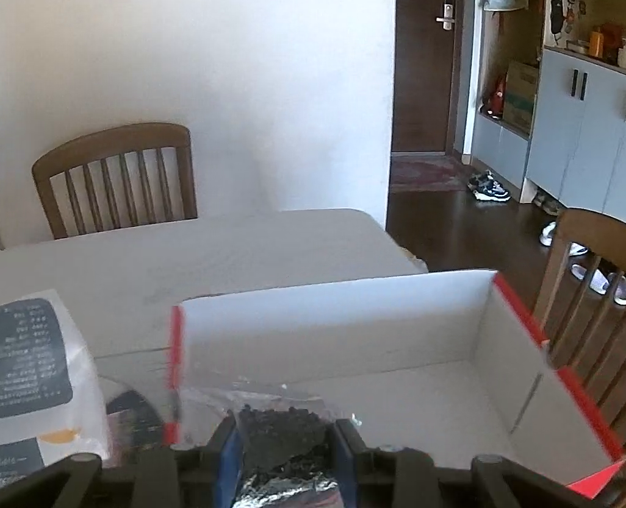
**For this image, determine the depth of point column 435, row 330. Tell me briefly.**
It's about 41.1 cm away.

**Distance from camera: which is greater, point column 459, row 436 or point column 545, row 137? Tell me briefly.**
That's point column 545, row 137.

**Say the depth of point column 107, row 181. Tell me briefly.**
121.0 cm from the camera.

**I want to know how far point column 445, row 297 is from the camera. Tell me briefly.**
39.4 cm.

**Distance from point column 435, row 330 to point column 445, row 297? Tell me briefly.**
Estimated: 3.7 cm.

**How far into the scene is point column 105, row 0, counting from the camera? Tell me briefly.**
Its depth is about 99.8 cm.

